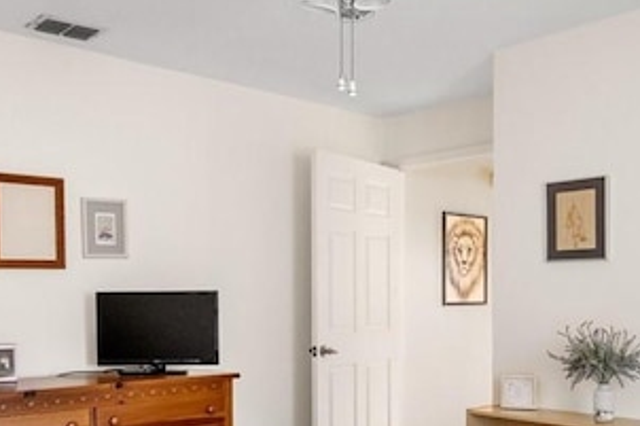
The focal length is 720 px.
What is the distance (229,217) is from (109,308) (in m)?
0.98

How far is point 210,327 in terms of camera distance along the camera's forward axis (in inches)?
138

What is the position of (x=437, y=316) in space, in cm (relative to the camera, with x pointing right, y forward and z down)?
(85, 529, 77)

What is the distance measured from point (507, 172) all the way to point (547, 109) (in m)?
0.35

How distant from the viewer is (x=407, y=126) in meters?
4.92

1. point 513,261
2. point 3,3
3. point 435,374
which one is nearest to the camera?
point 3,3

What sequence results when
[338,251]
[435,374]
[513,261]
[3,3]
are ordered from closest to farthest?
[3,3] → [513,261] → [338,251] → [435,374]

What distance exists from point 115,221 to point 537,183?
2.09 meters

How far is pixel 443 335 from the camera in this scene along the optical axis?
533 centimetres

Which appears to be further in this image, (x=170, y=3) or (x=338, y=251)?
(x=338, y=251)

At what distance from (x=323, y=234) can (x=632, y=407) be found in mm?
1854

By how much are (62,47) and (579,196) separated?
2536 mm

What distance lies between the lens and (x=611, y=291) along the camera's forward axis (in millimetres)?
3291

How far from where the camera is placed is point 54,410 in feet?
9.27

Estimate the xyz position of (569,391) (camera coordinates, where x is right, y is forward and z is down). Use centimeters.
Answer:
(115, 334, 83)

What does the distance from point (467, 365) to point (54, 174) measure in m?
3.44

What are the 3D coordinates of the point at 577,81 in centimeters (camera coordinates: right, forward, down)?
(117, 348, -59)

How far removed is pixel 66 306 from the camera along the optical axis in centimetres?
340

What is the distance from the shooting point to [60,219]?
3.41 m

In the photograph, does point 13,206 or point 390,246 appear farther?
point 390,246

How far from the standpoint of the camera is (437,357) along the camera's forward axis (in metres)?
5.26

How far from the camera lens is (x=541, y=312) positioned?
11.5 ft

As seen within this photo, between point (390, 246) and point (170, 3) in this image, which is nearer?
point (170, 3)
